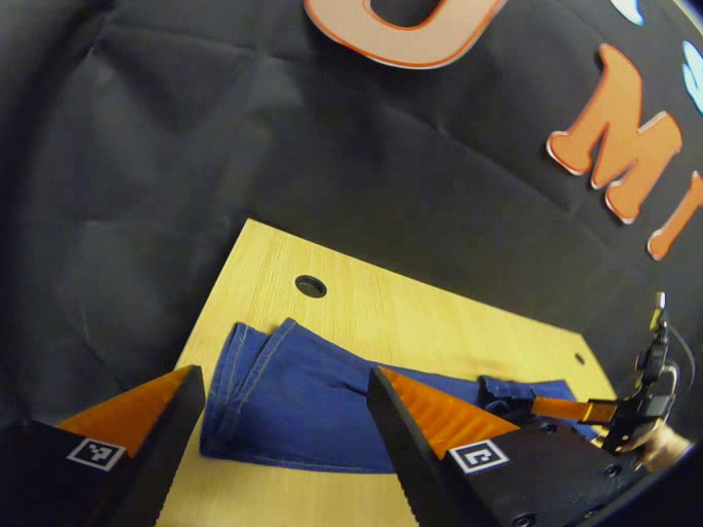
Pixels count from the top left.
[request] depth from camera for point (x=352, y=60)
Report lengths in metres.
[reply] 0.427
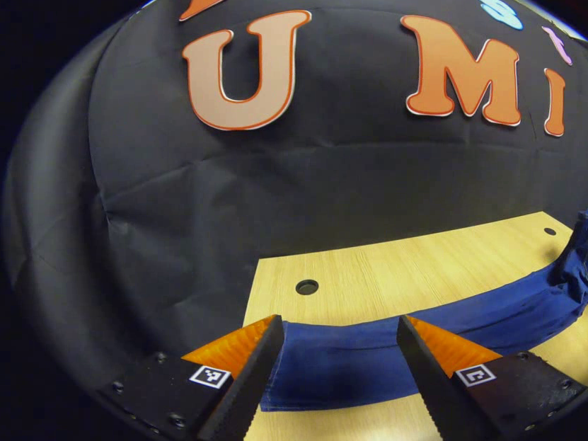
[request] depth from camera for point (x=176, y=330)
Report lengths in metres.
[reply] 0.534
